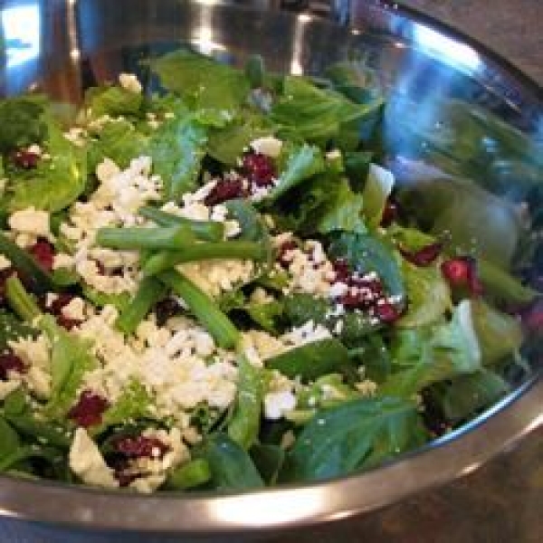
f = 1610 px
The real-world width of the crumbled white cheese at 90,462 is close to 0.9 cm.
In camera coordinates, the green bean at 204,254 has a depth of 52.0 cm.
At its longest, the crumbled white cheese at 90,462 measures roughly 1.7 cm.
End to end, the green bean at 204,254 spans about 3.8 cm.
